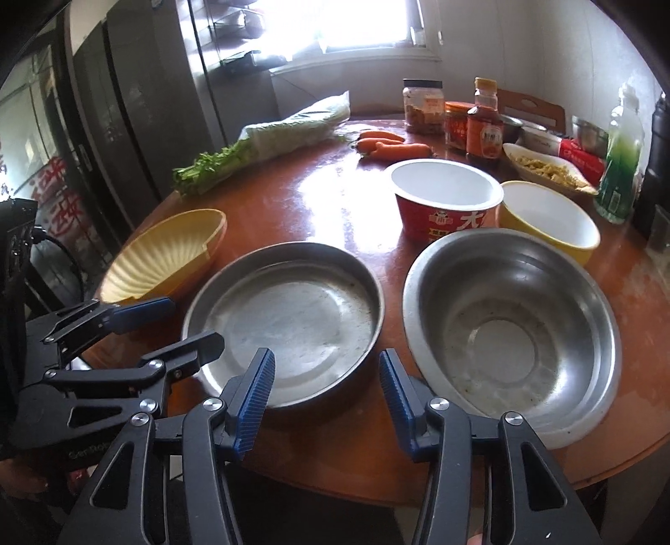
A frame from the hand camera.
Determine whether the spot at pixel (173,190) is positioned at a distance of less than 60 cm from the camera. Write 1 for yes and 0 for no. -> 0
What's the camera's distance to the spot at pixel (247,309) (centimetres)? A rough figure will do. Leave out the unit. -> 19
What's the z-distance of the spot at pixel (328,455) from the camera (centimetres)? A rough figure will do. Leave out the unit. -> 12
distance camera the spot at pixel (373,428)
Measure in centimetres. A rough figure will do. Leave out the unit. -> 12
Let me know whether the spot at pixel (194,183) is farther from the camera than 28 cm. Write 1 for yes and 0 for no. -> 1
